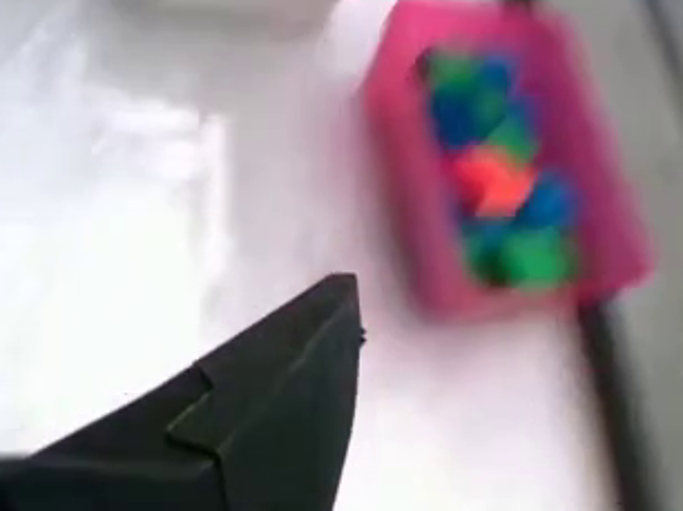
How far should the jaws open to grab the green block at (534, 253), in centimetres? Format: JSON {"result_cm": 3}
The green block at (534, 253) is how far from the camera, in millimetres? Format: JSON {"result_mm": 386}
